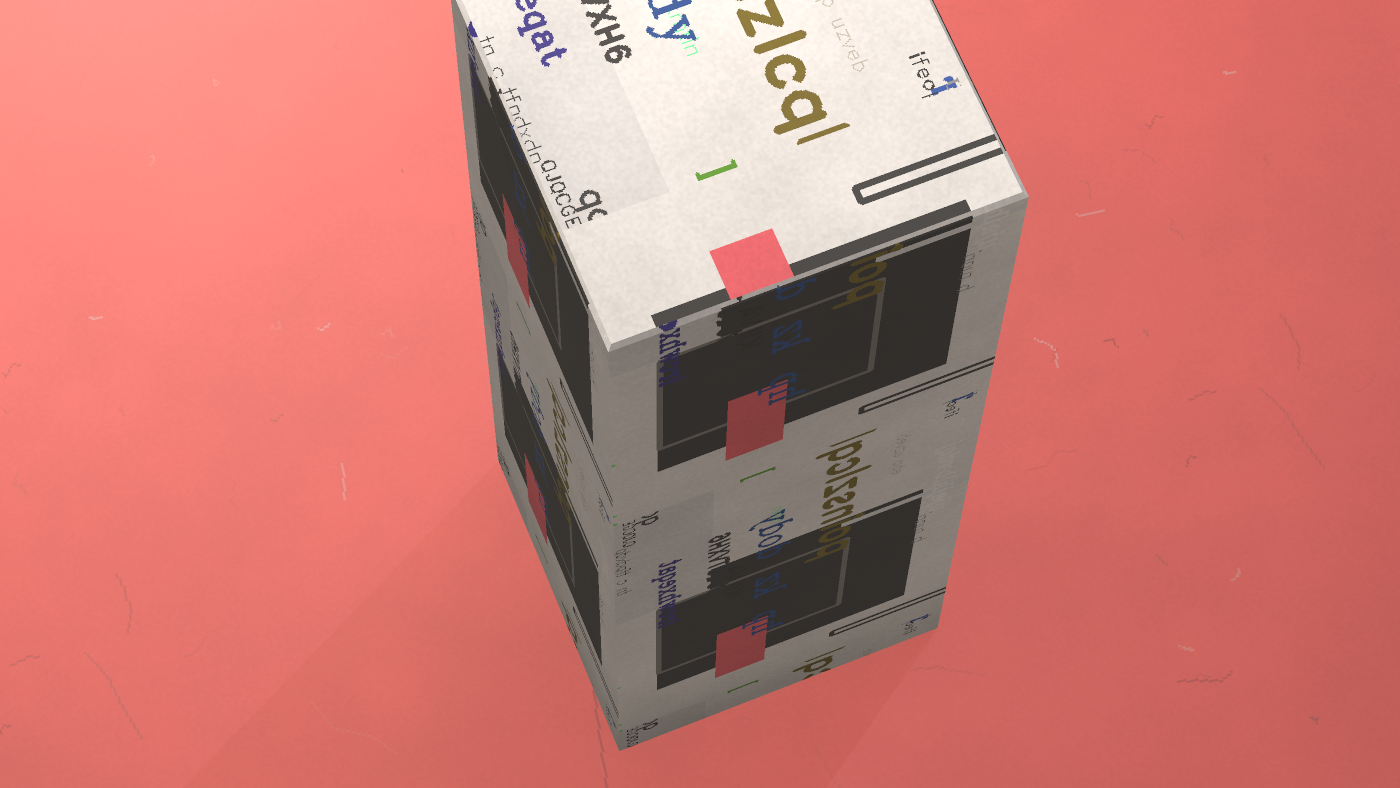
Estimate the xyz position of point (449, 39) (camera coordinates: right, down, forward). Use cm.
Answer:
(-5.4, -7.6, 82.0)

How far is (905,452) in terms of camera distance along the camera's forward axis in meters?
0.665

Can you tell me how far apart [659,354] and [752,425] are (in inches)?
1.85

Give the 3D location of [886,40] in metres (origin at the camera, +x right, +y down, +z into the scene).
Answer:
(0.029, -0.055, 0.591)

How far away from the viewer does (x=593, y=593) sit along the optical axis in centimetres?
70.3

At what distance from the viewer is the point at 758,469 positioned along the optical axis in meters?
0.643

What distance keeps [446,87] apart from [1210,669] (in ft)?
0.670

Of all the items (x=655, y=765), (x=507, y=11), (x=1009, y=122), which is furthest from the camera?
(x=1009, y=122)

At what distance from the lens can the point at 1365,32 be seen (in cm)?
82.3

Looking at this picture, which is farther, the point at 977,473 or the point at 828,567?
the point at 977,473

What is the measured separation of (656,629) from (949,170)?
0.147 metres

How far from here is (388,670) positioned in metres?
0.765

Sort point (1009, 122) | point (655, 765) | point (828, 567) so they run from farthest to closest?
point (1009, 122) > point (655, 765) > point (828, 567)

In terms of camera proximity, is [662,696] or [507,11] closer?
[507,11]

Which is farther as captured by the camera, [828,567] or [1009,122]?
[1009,122]

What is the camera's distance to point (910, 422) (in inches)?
25.68

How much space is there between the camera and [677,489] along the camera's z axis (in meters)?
0.637

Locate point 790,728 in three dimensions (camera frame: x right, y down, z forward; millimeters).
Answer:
(18, 67, 761)

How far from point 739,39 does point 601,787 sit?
8.42 inches

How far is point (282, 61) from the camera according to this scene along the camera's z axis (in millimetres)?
817

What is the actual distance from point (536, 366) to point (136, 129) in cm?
18.1

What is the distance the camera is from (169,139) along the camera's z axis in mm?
810

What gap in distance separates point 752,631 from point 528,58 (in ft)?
0.554
